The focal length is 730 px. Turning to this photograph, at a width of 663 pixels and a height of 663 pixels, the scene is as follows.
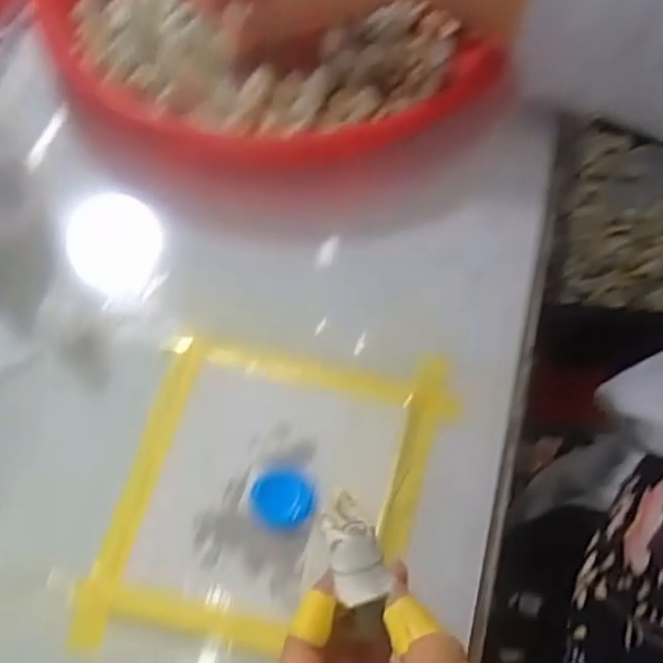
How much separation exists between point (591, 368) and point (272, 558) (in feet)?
1.198

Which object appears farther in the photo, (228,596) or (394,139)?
(394,139)

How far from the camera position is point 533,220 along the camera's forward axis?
441 millimetres

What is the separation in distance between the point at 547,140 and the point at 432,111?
0.231 feet

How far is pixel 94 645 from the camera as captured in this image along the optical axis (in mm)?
292

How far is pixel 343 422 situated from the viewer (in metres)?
0.363

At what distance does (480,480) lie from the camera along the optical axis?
14.18 inches

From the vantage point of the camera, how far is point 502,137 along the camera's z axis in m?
0.468

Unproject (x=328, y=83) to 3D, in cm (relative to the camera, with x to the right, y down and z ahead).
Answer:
(-0.4, -13.8, 48.2)

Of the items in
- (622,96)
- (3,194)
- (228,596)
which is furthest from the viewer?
(622,96)

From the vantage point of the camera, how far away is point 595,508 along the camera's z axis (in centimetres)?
44.1

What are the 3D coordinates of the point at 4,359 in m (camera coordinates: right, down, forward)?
(-0.168, 0.017, 0.371)

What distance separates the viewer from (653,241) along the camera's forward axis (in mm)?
756

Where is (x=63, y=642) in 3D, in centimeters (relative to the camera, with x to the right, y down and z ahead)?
(-11.7, 13.6, 29.1)

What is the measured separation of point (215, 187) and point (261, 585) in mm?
241

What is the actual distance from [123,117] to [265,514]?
23.8 cm

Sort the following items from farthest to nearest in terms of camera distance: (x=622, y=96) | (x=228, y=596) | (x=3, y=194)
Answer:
(x=622, y=96), (x=3, y=194), (x=228, y=596)

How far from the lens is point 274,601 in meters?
0.312

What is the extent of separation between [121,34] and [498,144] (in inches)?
9.07

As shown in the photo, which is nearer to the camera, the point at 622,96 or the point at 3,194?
the point at 3,194

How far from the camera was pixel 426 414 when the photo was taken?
1.210ft

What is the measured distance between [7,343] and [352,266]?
19.7cm
